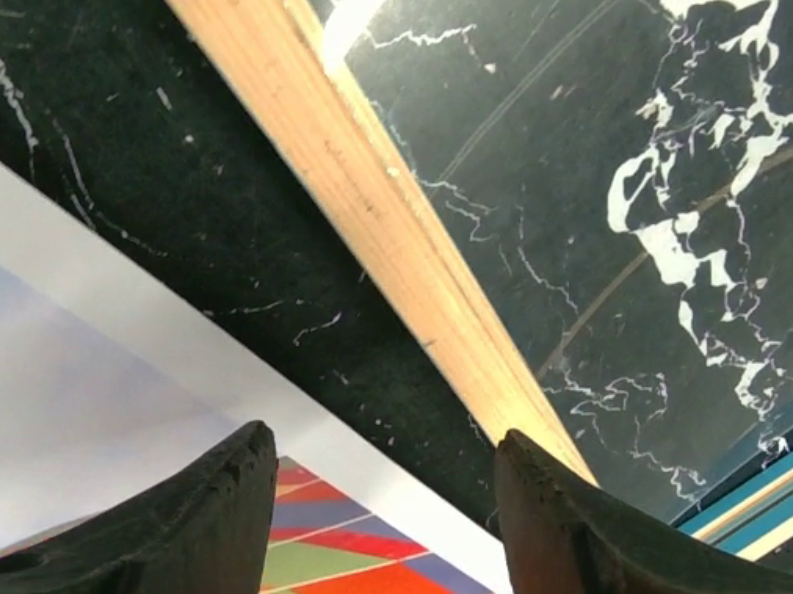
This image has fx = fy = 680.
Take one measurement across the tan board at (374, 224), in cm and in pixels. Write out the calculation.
Real size ≈ 2.1 cm
Opposite edges: (348, 244), (421, 190)
Apparent size = √((421 − 348)² + (244 − 190)²) = 91 px
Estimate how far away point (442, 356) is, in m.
0.17
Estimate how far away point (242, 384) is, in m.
0.16
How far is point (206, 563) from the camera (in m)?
0.10
